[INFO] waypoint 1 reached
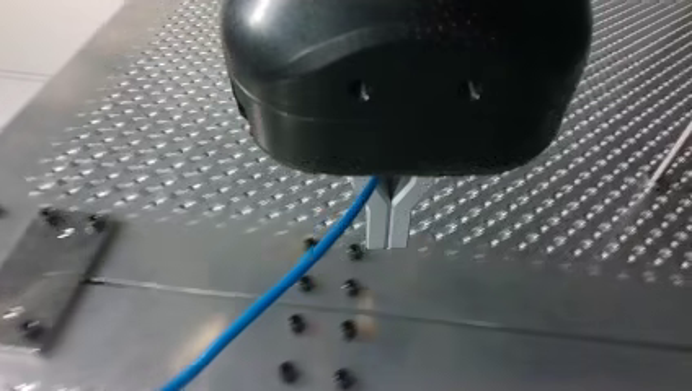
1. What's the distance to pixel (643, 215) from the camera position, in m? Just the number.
0.395
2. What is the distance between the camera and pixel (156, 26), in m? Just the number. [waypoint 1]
0.531
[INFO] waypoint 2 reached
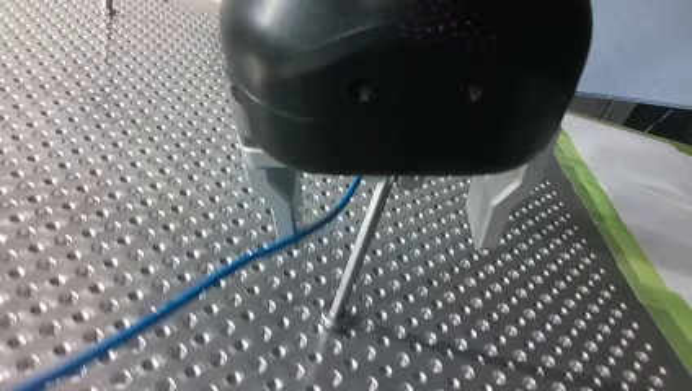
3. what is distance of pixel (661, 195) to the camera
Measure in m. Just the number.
0.610
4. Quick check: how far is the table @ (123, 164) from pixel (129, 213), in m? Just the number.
0.058
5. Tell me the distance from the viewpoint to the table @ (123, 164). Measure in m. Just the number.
0.357
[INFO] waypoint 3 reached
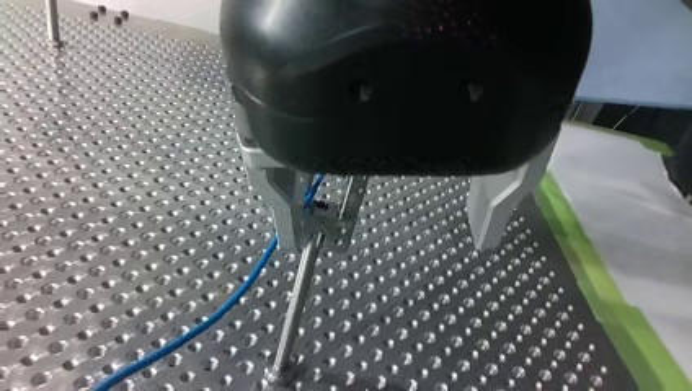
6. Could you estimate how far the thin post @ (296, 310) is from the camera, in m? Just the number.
0.254
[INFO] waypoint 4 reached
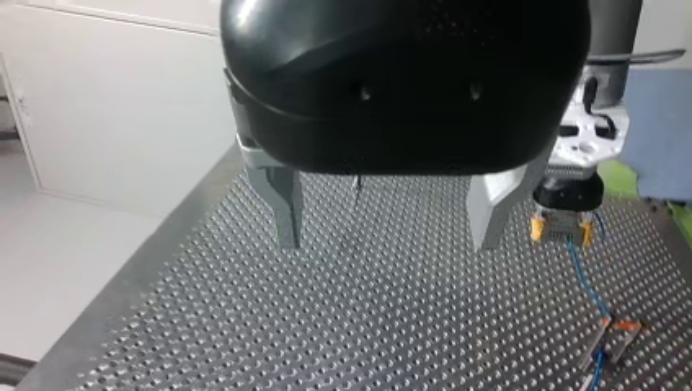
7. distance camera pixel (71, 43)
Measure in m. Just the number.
1.523
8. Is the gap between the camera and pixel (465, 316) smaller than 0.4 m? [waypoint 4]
No
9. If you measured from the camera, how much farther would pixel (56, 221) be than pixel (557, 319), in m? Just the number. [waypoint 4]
1.129
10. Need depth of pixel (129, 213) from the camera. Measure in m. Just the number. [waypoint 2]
0.317
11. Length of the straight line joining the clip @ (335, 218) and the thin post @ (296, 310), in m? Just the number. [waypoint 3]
0.065
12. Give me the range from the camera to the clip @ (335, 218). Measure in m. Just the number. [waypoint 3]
0.215
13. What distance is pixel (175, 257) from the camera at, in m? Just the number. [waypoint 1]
0.317
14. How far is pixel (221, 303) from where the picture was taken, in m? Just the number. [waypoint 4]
0.602
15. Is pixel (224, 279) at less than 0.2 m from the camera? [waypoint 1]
No
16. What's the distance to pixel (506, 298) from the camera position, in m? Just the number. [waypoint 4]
0.665
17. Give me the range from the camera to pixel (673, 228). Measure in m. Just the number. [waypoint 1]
0.385
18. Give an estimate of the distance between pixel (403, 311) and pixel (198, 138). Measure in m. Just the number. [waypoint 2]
0.226
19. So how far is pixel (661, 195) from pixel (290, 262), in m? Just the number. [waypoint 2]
0.513
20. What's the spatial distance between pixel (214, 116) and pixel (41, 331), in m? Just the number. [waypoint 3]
0.296
